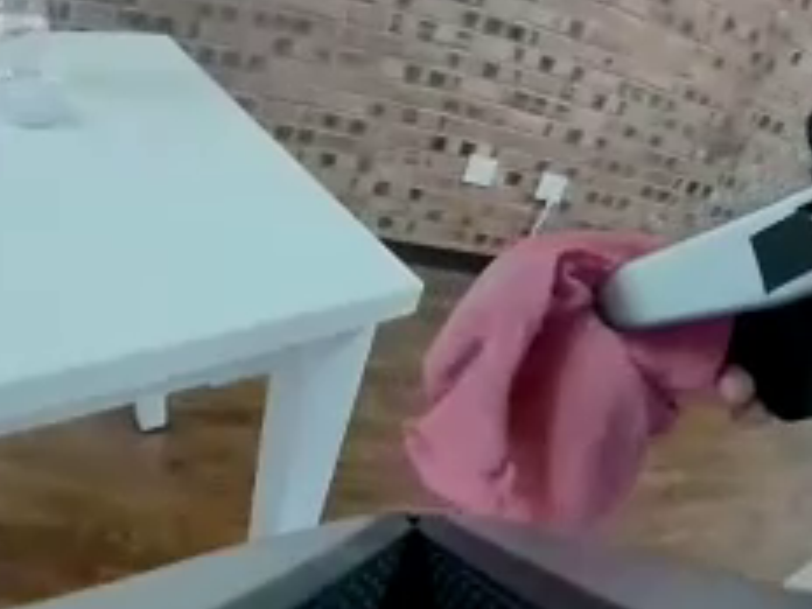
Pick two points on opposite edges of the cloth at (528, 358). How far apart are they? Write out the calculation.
Real size ≈ 9.7 cm
Endpoints: (461, 303), (643, 455)
Size in pixels = √((643 - 461)² + (455 - 303)²) = 237 px
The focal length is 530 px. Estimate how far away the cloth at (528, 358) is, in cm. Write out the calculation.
Distance = focal length · real size / size in pixels = 530 · 9.7 / 237 = 21.7 cm
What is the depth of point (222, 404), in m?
1.13
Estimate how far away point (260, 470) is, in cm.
47.7
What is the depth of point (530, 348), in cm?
19.9
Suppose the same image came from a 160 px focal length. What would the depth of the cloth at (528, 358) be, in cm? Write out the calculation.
Distance = focal length · real size / size in pixels = 160 · 9.7 / 237 = 6.5 cm
